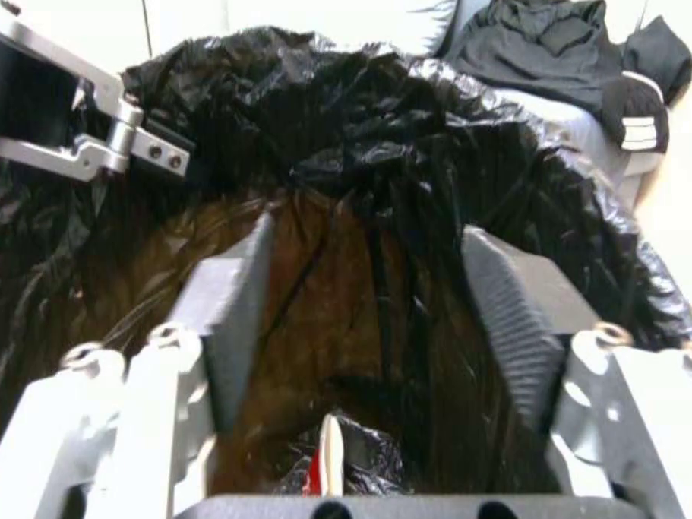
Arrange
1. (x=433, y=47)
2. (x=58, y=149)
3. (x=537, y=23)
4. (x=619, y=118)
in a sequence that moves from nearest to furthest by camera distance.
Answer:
(x=58, y=149) < (x=619, y=118) < (x=537, y=23) < (x=433, y=47)

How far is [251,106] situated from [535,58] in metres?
0.812

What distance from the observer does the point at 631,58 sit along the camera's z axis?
74.1 cm

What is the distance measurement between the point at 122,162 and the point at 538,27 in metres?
0.947

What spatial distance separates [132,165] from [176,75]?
44mm

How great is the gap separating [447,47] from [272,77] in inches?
42.43

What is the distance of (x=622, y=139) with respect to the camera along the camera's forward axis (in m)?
0.665

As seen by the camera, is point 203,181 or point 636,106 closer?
point 203,181

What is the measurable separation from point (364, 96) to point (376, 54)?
1.6 cm

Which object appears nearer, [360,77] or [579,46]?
[360,77]

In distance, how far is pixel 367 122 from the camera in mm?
190

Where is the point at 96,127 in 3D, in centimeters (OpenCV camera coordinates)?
(-12.1, -4.8, 17.7)

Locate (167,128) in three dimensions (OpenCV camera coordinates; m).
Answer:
(-0.092, -0.051, 0.189)

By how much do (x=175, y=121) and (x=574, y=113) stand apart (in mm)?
668

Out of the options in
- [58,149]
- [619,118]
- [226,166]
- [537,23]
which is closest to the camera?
[58,149]

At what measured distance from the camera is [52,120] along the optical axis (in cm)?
16.1

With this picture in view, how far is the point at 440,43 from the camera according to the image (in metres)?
1.104

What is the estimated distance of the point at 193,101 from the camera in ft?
0.606

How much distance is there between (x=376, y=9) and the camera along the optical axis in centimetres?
117.9

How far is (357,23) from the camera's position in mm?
1244

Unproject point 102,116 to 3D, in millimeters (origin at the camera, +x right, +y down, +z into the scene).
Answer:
(-116, -51, 174)

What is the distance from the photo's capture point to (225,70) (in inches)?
7.12

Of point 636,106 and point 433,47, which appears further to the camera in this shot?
point 433,47
